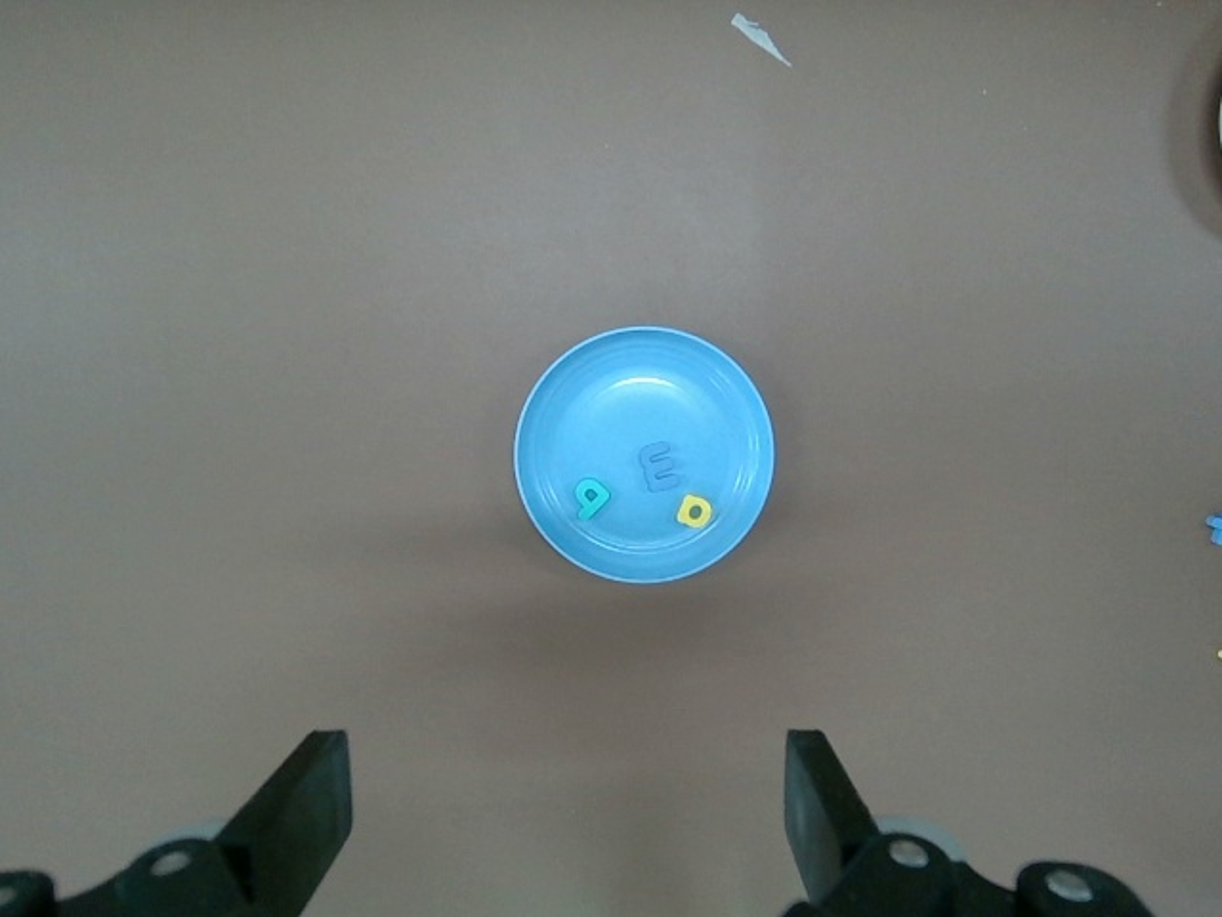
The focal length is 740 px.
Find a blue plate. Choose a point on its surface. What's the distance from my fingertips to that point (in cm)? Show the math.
Where the fingertips would meet: pixel (570, 746), depth ≈ 16.4 cm
Blue plate: pixel (642, 447), depth ≈ 58.0 cm
Forward = object depth - fingertip depth = 58.0 - 16.4 = 41.6 cm
Right of the fingertips ≈ 3.0 cm
Down from the fingertips ≈ -7.7 cm
Distance = √(forward² + right² + down²) = √(41.6² + 3.0² + (-7.7)²) = 42.4 cm
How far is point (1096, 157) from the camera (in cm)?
55.8
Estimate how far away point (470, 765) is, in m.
0.62
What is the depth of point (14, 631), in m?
0.60
